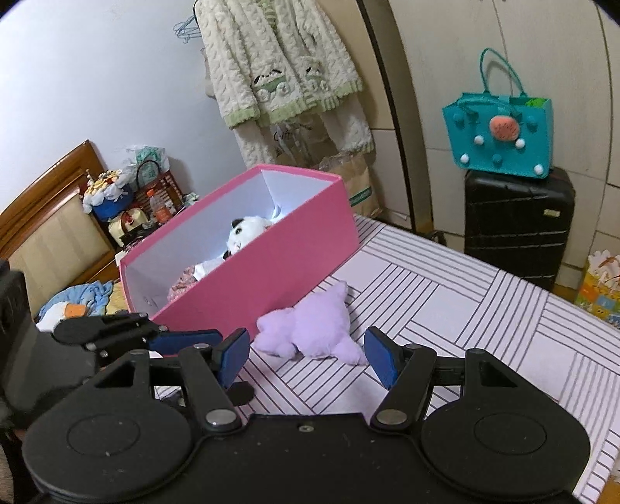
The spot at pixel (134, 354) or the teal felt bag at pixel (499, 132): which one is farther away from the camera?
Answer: Probably the teal felt bag at pixel (499, 132).
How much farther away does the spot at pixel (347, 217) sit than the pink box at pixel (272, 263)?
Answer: 5.0 centimeters more distance.
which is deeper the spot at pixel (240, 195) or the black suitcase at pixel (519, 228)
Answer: It's the black suitcase at pixel (519, 228).
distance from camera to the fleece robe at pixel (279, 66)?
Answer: Somewhere near 81.1 centimeters.
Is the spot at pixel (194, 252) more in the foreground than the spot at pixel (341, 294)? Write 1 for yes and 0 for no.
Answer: 0
